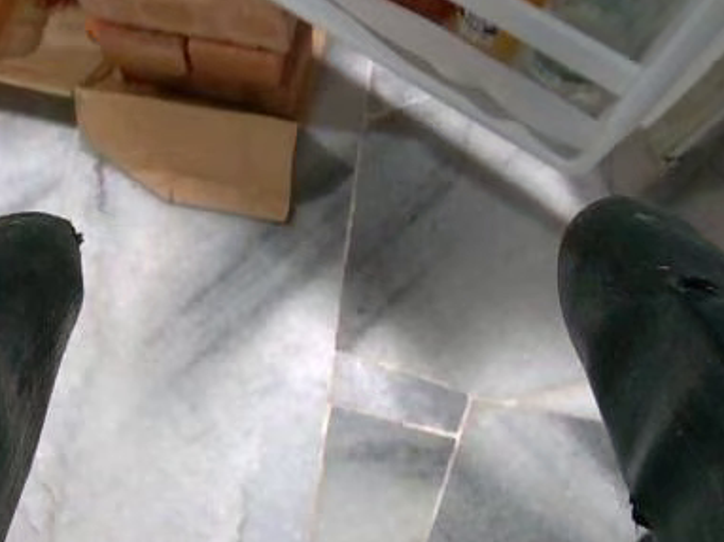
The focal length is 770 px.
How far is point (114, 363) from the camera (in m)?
0.767
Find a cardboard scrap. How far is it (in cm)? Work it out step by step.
Location: (193, 144)
Edges: (75, 113), (296, 181)
Apparent span = √((296 − 75)² + (181 − 113)²) = 231 px
Physical span ≈ 24.0 cm
Distance from the camera = focal length × physical span ÷ apparent span = 770 × 24.0 ÷ 231 = 80.0 cm
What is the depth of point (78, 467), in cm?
73.4
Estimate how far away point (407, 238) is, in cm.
78.5
